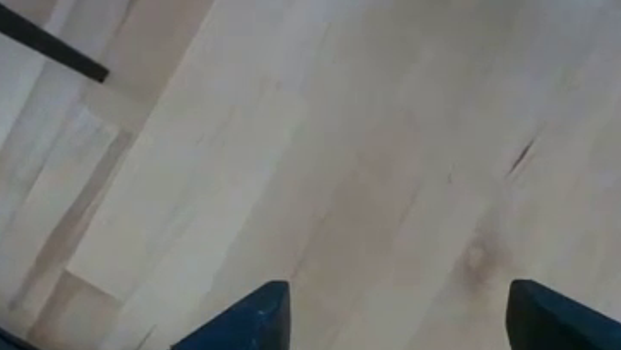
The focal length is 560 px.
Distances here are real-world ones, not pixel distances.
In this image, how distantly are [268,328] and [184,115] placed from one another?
1.077 ft

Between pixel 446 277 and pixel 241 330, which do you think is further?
pixel 446 277

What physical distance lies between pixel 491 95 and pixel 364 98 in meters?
0.09

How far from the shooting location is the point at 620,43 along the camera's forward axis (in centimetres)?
38.4

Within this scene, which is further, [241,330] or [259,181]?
[259,181]

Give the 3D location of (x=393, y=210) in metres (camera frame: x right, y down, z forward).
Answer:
(0.059, 0.025, 0.387)

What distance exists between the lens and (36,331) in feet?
1.30

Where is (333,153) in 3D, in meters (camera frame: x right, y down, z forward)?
(0.017, -0.014, 0.390)

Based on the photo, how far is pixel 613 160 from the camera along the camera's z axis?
38.1 cm

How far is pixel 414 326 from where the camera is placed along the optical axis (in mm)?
384

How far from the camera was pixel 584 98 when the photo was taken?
38.4cm

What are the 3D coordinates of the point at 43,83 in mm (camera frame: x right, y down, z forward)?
(-184, -63, 400)

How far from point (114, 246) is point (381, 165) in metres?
0.20

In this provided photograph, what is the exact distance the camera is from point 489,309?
0.38m

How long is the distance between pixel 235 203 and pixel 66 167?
0.12 m

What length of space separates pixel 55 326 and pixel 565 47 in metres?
0.41

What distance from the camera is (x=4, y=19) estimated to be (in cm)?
28.1

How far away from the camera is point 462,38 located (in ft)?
1.27

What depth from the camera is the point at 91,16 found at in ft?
1.31

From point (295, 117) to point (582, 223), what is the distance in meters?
0.22
